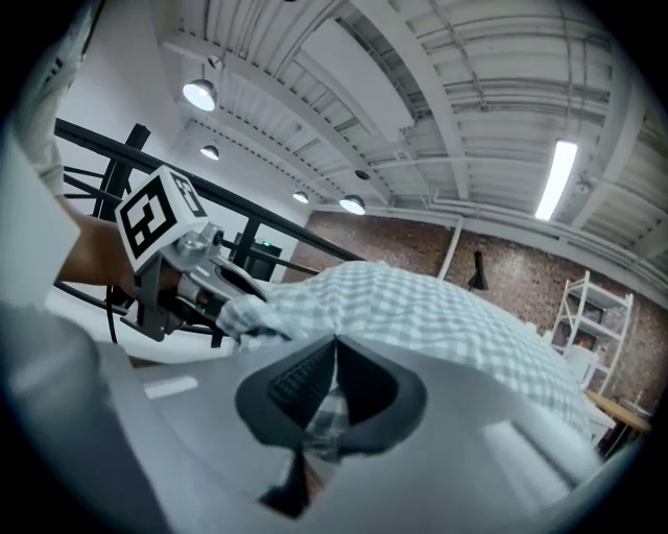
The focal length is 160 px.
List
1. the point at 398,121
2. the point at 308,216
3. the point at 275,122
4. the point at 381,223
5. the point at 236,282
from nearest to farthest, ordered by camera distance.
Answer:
the point at 236,282 < the point at 398,121 < the point at 275,122 < the point at 381,223 < the point at 308,216

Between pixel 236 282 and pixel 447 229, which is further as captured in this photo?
pixel 447 229

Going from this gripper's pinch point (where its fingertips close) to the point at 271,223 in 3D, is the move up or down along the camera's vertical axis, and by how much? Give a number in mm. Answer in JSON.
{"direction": "up", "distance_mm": 243}

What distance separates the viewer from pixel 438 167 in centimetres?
213.6

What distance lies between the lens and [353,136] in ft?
7.890

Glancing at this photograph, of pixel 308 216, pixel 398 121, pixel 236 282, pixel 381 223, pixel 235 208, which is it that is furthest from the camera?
pixel 308 216

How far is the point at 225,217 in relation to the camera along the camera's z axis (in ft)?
14.741

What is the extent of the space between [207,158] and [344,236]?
523.7cm

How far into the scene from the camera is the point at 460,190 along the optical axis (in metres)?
2.021

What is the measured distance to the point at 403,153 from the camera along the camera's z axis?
2.229 metres

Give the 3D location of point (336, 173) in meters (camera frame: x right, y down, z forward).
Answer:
(0.000, -2.089, 3.537)

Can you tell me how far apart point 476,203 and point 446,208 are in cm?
60.0

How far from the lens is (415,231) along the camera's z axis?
3232 millimetres

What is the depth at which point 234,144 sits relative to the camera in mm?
4014

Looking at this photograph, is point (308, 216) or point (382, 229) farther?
point (308, 216)

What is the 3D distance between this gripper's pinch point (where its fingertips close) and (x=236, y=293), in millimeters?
92

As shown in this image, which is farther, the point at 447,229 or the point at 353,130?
the point at 447,229

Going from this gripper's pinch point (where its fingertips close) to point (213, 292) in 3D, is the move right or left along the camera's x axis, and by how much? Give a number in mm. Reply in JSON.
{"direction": "left", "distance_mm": 98}

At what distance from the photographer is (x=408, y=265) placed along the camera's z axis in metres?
3.133

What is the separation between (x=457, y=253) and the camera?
8.140 feet

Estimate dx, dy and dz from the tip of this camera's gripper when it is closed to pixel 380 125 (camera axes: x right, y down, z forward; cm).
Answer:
(56.3, -175.9, 149.6)

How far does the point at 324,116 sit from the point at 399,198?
2659 mm

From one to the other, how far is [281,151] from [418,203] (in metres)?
3.778

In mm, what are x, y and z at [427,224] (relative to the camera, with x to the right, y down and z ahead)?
(1949, -753, 3070)

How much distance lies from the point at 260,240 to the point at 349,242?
350.1 cm

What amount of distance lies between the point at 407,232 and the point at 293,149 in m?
3.586

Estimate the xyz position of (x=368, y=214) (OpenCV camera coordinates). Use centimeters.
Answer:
(93.5, -131.6, 440.2)
